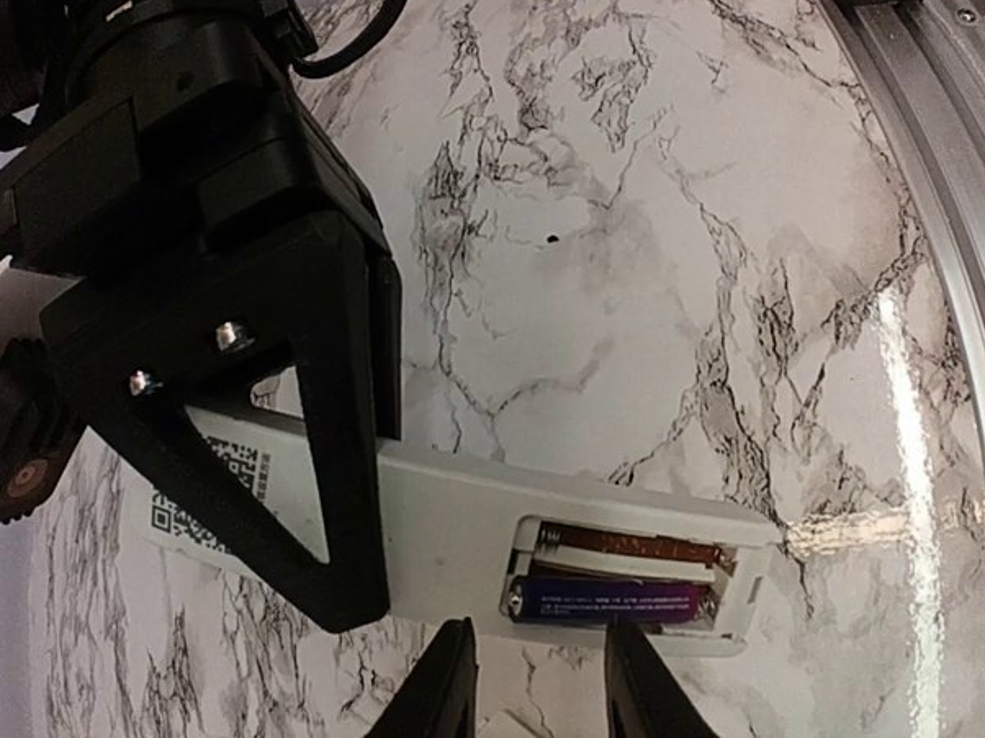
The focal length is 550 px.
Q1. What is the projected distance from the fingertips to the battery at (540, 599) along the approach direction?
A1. Roughly 1.3 centimeters.

